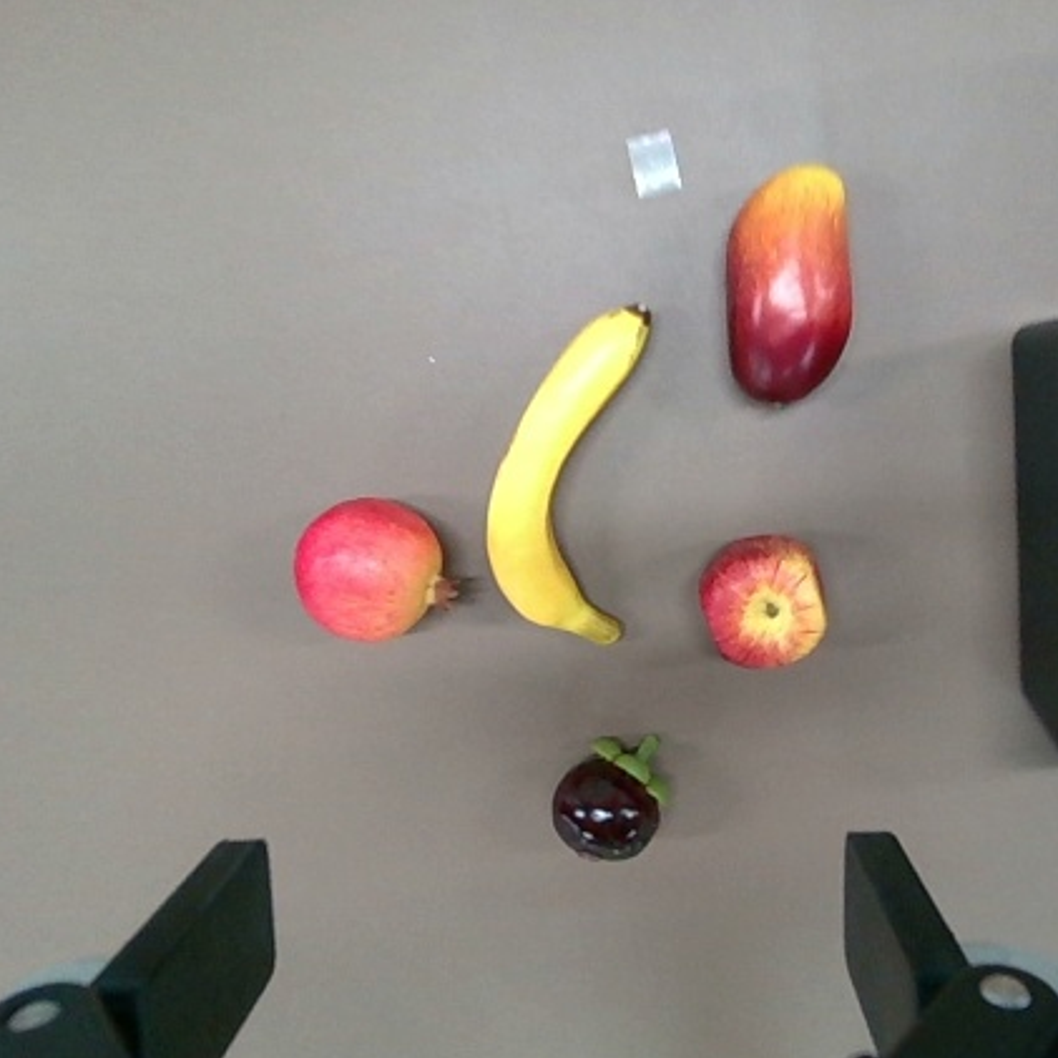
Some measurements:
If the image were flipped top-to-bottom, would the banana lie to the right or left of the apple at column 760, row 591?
Left.
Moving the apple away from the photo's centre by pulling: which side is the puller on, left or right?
Right.
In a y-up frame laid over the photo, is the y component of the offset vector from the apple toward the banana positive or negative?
Positive.
